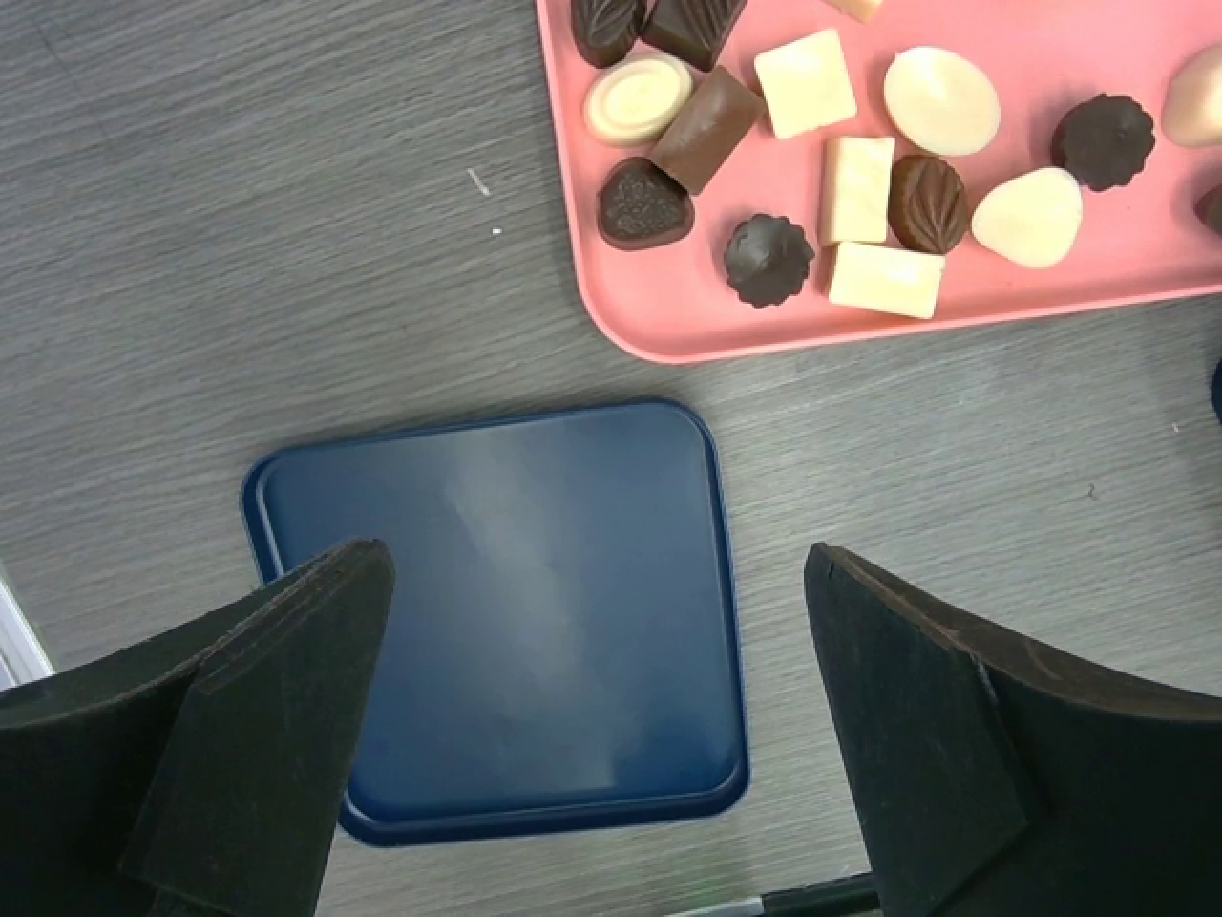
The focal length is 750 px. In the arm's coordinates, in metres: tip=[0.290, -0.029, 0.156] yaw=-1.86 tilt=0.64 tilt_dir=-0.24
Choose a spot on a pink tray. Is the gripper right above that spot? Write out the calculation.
Pink tray: pixel (663, 304)
Going straight down, the gripper lands at: (615, 424)
Error right in the picture: about 0.018 m
Error up in the picture: about 0.044 m
Picture right, in the arm's axes = (cos(yaw), sin(yaw)) = (cos(-1.86), sin(-1.86)) = (-0.285, -0.958)
Picture up, in the arm's axes = (-sin(yaw), cos(yaw)) = (0.958, -0.285)
Move = error right * picture right + error up * picture up = 0.018 * (-0.285, -0.958) + 0.044 * (0.958, -0.285) = (0.037, -0.030) m
Target = tip + move = (0.290, -0.029) + (0.037, -0.030) = (0.327, -0.059) m
Length of the move = sqrt(0.037^2 + (-0.030)^2) = 0.048 m
Lined up (within 0.02 m)? 0.048 >= 0.02, so no
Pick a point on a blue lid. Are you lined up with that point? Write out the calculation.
Blue lid: pixel (558, 688)
Going straight down, the gripper lands at: (615, 424)
Error right in the picture: about -0.024 m
Error up in the picture: about -0.116 m
Picture right, in the arm's axes = (cos(yaw), sin(yaw)) = (cos(-1.86), sin(-1.86)) = (-0.285, -0.958)
Picture up, in the arm's axes = (-sin(yaw), cos(yaw)) = (0.958, -0.285)
Move = error right * picture right + error up * picture up = -0.024 * (-0.285, -0.958) + (-0.116) * (0.958, -0.285) = (-0.104, 0.056) m
Target = tip + move = (0.290, -0.029) + (-0.104, 0.056) = (0.186, 0.027) m
Length of the move = sqrt((-0.104)^2 + 0.056^2) = 0.118 m
Lined up (within 0.02 m)? 0.118 >= 0.02, so no
